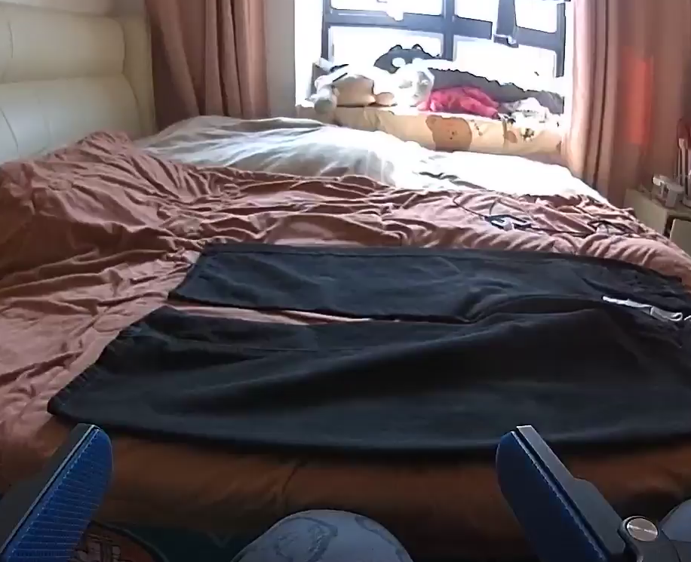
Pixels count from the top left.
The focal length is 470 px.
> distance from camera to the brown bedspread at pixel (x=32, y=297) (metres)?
It's 0.624 metres away.
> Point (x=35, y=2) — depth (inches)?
I'd say 40.2 inches.
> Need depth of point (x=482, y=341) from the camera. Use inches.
About 20.3 inches.
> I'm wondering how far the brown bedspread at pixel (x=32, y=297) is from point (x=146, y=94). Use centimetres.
Close to 142.0 centimetres.
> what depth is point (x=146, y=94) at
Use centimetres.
About 172.8 centimetres from the camera.
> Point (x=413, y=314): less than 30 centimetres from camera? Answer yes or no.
No
